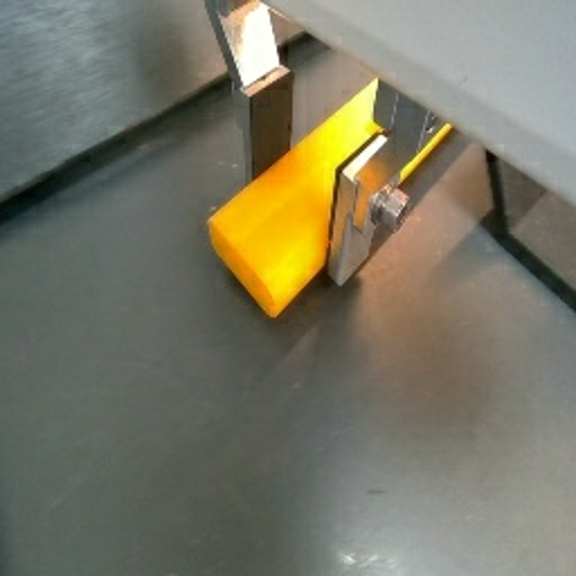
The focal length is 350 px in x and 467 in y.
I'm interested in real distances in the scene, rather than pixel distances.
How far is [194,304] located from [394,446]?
0.085m

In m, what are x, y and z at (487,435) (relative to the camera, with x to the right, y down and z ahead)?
(0.070, 0.037, 0.119)

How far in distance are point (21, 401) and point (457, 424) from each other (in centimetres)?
15.5

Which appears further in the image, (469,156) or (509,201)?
(469,156)

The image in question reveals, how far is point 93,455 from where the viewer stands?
117 mm

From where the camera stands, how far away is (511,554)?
0.104m

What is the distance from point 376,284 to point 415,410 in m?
0.042

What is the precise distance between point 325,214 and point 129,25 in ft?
0.428

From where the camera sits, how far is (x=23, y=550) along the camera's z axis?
4.13 inches

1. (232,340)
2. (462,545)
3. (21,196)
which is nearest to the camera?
(462,545)

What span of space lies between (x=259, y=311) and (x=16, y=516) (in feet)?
0.306

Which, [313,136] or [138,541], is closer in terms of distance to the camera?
[138,541]

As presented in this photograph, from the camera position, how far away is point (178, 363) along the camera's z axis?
0.132m

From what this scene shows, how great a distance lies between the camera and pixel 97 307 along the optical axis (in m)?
0.143

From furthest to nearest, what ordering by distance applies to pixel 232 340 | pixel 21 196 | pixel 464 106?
1. pixel 21 196
2. pixel 232 340
3. pixel 464 106

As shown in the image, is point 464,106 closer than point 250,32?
Yes

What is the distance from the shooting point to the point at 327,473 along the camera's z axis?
4.50 inches

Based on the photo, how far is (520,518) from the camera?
108 mm

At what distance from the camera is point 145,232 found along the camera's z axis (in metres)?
0.161

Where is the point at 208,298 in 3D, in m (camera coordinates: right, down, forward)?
(-0.030, 0.002, 0.145)

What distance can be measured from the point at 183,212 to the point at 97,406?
0.244 ft

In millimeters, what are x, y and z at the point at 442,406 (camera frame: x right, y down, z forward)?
(57, 31, 124)

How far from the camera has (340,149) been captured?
149 mm
